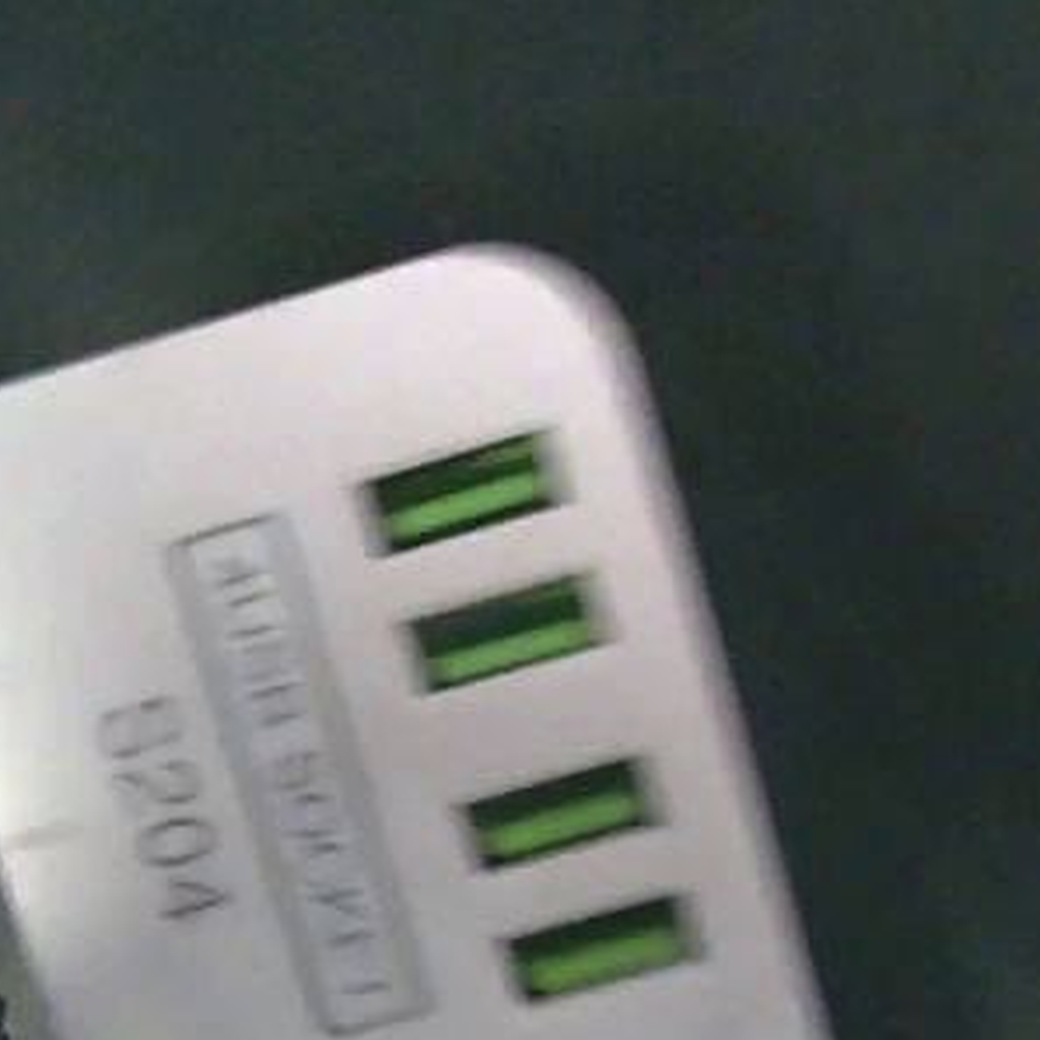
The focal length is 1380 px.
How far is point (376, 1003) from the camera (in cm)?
9.0
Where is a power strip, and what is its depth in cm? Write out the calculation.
Location: (306, 600)
Edge pixels: (60, 1029), (766, 824)
Apparent size = sqrt((766 - 60)^2 + (1029 - 824)^2) = 735 px
Actual size: about 4.9 cm
Depth = focal length * actual size / apparent size = 1380 * 4.9 / 735 = 9.2 cm
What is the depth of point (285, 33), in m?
0.114
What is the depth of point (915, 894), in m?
0.120
